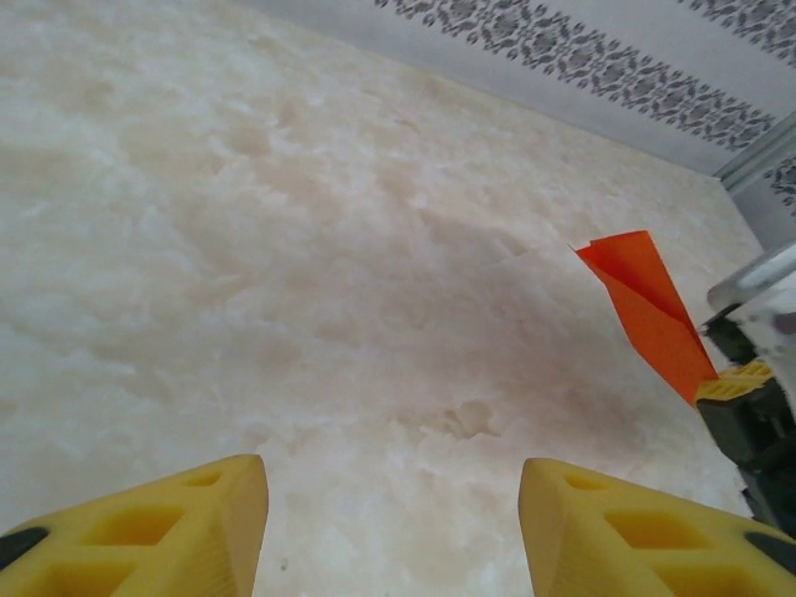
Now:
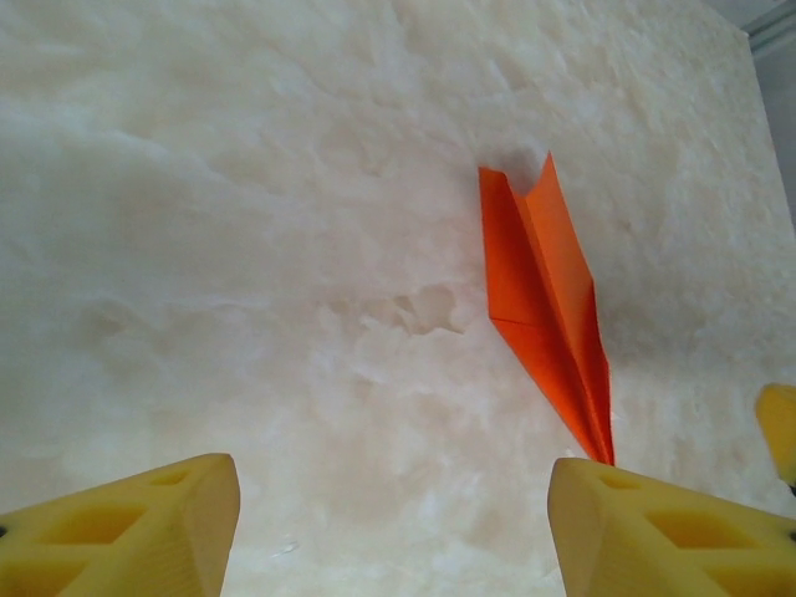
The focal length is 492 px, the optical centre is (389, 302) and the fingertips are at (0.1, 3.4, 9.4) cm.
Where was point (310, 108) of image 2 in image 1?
[372, 290]
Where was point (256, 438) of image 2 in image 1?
[355, 515]
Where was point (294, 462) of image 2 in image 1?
[382, 533]
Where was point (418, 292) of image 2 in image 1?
[461, 407]
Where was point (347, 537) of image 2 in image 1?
[427, 594]
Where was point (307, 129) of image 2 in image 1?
[371, 304]
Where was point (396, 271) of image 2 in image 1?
[442, 393]
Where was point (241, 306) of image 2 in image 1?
[338, 423]
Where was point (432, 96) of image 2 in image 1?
[455, 270]
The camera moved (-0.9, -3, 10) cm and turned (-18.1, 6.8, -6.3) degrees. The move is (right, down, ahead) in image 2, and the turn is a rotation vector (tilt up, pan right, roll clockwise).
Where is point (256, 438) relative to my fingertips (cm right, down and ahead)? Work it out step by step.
In image 1: (355, 515)
Lens distortion: small
Corrected for the turn = (355, 515) rotated by (18.1, -6.8, 6.3) degrees = (287, 342)
Disparity in y = 342 − 438 = -96 px
Pixels from centre = 342 − 302 = 40 px
Depth = (focal length × move down − pixels from centre × move ahead) ÷ disparity = (492 × (-3) − 40 × 10) ÷ (-96) = (-1476 − 400) ÷ (-96) = -1876 ÷ (-96) = 19.5 cm
Right of the camera = (x − centre x) × depth ÷ focal length = (256 − 389) × 19.5 ÷ 492 = -5.3 cm
Down from the camera = (y − centre y) × depth ÷ focal length = (438 − 302) × 19.5 ÷ 492 = 5.4 cm
From the fingertips = (right, down, depth) − fingertips = (-5.3, 5.4, 19.5) − (0.1, 3.4, 9.4) = (-5.4, 2.0, 10.1) cm
Would the fingertips close on that exact spot? no
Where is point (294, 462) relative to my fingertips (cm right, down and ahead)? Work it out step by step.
In image 1: (382, 533)
Lens distortion: small
Corrected for the turn = (382, 533) rotated by (18.1, -6.8, 6.3) degrees = (311, 359)
Disparity in y = 359 − 462 = -103 px
Pixels from centre = 359 − 302 = 57 px
Depth = (focal length × move down − pixels from centre × move ahead) ÷ disparity = (492 × (-3) − 57 × 10) ÷ (-103) = (-1476 − 570) ÷ (-103) = -2046 ÷ (-103) = 19.9 cm
Right of the camera = (x − centre x) × depth ÷ focal length = (294 − 389) × 19.9 ÷ 492 = -3.8 cm
Down from the camera = (y − centre y) × depth ÷ focal length = (462 − 302) × 19.9 ÷ 492 = 6.5 cm
From the fingertips = (right, down, depth) − fingertips = (-3.8, 6.5, 19.9) − (0.1, 3.4, 9.4) = (-3.9, 3.1, 10.5) cm
Would the fingertips close on that exact spot? no
